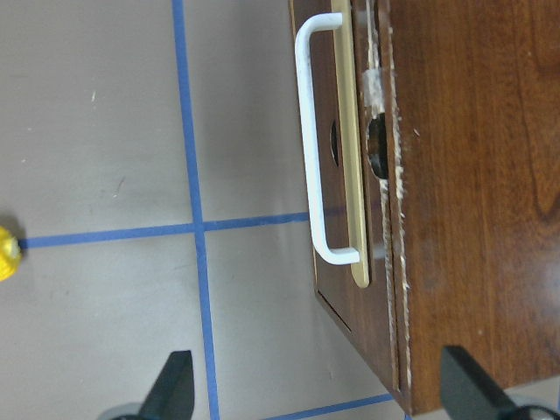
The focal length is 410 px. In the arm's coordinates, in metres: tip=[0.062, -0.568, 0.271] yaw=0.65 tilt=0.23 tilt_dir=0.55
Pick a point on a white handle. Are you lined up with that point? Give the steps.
White handle: at (327, 21)
Spot straight below the gripper: (235, 232)
Gap right in the picture ~ 0.048 m
Gap up in the picture ~ 0.163 m
Picture right, in the arm's axes = (cos(yaw), sin(yaw)) = (cos(0.65), sin(0.65)) = (0.796, 0.605)
Picture up, in the arm's axes = (-sin(yaw), cos(yaw)) = (-0.605, 0.796)
Move = gap right * picture right + gap up * picture up = 0.048 * (0.796, 0.605) + 0.163 * (-0.605, 0.796) = (-0.060, 0.159) m
Goal = tip + move = (0.062, -0.568) + (-0.060, 0.159) = (0.002, -0.409) m
Distance to move = sqrt((-0.060)**2 + 0.159**2) = 0.170 m
Lined up (within 0.02 m)? 0.170 >= 0.02, so no
